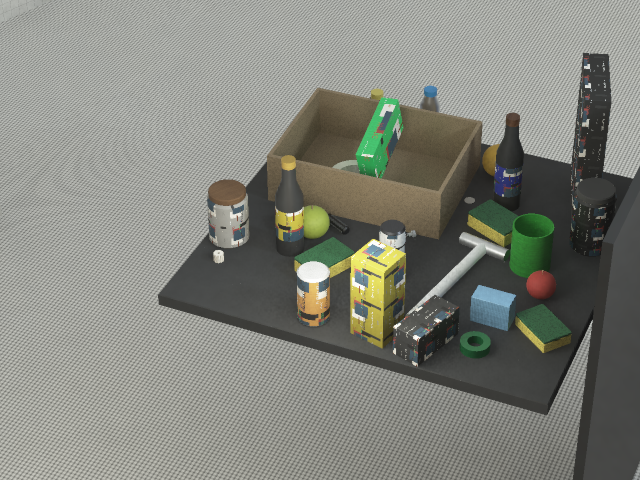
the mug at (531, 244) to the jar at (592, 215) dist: 15 cm
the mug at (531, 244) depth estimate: 336 cm
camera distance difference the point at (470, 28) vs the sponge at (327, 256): 226 cm
